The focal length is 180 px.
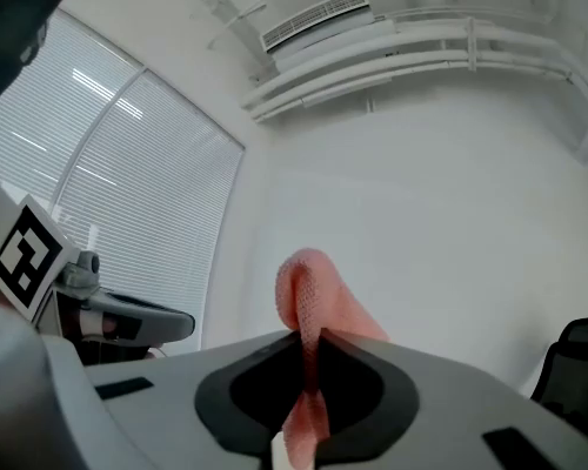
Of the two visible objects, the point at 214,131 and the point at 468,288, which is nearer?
the point at 468,288

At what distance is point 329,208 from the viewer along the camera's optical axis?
47.41 inches

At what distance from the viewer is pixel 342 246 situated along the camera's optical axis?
42.04 inches

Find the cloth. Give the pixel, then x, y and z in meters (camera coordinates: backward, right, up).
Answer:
(311, 296), at (-0.094, 0.009, -0.034)

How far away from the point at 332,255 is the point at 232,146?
130.6 cm

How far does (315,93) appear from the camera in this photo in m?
1.32

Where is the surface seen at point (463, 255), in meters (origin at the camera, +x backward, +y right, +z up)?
(-0.657, 0.852, -0.097)

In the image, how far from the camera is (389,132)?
1.12 meters

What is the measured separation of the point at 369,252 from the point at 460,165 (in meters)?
0.80

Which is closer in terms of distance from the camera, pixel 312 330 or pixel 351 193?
pixel 312 330

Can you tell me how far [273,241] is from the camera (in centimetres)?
140.6

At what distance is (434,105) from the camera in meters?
0.95

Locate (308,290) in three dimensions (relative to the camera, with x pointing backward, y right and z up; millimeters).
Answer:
(-95, 8, -31)

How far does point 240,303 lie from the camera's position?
1417mm

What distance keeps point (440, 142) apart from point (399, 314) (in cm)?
112.4

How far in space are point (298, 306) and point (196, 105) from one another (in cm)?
181.0

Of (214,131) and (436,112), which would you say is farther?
(214,131)

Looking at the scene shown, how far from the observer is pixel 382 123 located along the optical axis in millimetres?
1176
